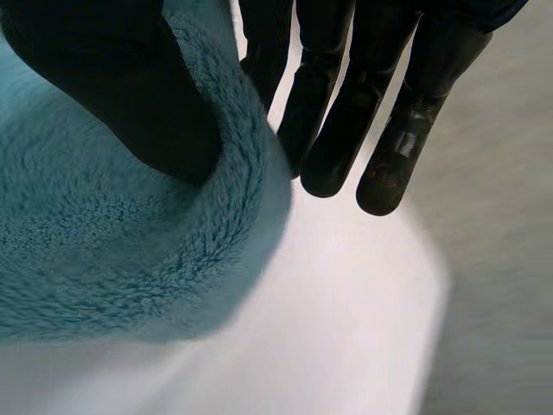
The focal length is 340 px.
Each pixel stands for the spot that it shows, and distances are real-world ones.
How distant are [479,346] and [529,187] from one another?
0.333 metres

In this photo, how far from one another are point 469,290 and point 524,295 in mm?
84

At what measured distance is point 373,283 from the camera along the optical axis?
457 millimetres

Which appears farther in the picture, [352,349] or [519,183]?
[519,183]

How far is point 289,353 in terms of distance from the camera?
11.98 inches

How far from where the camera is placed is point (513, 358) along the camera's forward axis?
2.080ft

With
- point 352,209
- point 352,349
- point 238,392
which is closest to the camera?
point 238,392

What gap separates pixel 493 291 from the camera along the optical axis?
61.1 centimetres

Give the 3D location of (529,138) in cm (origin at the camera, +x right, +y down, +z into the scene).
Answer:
(38.4, -9.9, 50.6)

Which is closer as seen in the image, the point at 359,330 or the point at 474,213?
the point at 359,330

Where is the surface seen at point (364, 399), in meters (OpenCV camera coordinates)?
(0.093, 0.201, 0.347)

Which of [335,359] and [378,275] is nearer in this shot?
[335,359]

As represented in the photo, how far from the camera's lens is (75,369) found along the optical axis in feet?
0.634

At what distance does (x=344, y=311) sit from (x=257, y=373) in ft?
0.478

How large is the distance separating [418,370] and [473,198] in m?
0.303

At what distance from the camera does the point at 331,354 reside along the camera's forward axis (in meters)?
0.340

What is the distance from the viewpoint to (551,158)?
1.640 feet

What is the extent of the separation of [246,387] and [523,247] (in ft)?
1.748

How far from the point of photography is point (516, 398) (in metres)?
0.659

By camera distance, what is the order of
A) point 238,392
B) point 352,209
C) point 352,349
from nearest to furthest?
point 238,392 → point 352,349 → point 352,209

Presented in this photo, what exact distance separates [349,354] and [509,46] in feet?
1.575

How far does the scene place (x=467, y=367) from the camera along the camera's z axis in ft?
2.276

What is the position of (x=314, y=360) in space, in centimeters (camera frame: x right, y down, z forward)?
(3.8, 14.7, 32.0)
